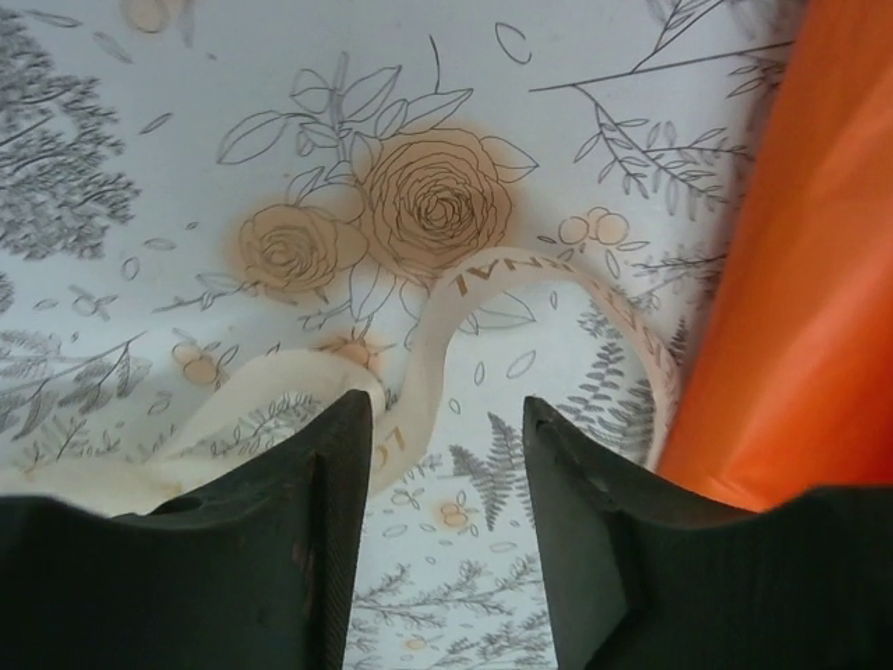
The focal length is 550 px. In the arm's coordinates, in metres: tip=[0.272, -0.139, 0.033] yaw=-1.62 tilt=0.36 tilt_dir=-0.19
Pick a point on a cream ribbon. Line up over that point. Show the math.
Cream ribbon: pixel (482, 274)
Spot straight below the gripper: (442, 361)
Gap right in the image ~ 0.012 m
Gap up in the image ~ 0.029 m
Image right, in the arm's axes = (cos(yaw), sin(yaw)) = (cos(-1.62), sin(-1.62)) = (-0.049, -0.999)
Image up, in the arm's axes = (-sin(yaw), cos(yaw)) = (0.999, -0.049)
Move = gap right * image right + gap up * image up = 0.012 * (-0.049, -0.999) + 0.029 * (0.999, -0.049) = (0.028, -0.013) m
New position = tip + move = (0.272, -0.139) + (0.028, -0.013) = (0.300, -0.152) m
Distance to move = sqrt(0.028**2 + (-0.013)**2) = 0.031 m
Lined up already (within 0.02 m)? 0.031 >= 0.02, so no
